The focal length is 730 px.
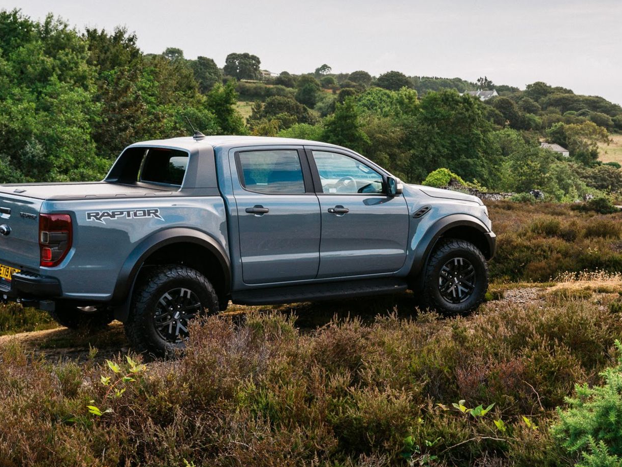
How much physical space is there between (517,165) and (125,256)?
7164cm

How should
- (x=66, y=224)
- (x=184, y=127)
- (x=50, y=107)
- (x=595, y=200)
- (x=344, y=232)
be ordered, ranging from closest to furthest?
1. (x=66, y=224)
2. (x=344, y=232)
3. (x=595, y=200)
4. (x=50, y=107)
5. (x=184, y=127)

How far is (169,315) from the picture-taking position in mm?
6717

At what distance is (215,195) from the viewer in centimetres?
705

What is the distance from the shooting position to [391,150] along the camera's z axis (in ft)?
244

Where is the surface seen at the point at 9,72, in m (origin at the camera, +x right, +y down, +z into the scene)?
(-14.03, -7.53, 35.39)

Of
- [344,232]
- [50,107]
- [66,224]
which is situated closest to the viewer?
[66,224]

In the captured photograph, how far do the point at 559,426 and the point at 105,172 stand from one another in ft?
109

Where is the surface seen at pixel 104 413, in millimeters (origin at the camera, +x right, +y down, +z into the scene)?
(-1162, 1016, 4241)

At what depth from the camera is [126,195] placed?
258 inches

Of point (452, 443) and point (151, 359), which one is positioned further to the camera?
point (151, 359)

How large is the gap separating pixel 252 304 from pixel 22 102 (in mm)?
29403

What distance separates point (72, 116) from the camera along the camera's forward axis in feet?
107

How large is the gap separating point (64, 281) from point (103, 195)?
786 mm

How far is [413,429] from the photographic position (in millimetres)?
4090

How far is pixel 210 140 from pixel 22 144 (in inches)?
1024

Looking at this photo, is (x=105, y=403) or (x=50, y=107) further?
(x=50, y=107)

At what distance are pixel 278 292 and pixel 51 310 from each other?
207 centimetres

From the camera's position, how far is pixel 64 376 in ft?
16.1

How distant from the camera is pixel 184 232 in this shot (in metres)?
6.69

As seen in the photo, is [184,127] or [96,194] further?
[184,127]

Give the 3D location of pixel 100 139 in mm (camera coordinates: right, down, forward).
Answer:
(-11182, -5023, 40067)

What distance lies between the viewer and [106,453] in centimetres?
383
